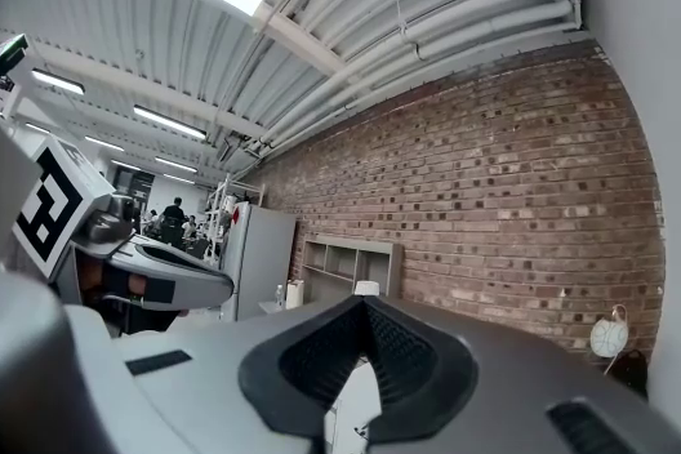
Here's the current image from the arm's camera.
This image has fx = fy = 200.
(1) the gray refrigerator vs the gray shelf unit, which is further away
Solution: The gray refrigerator.
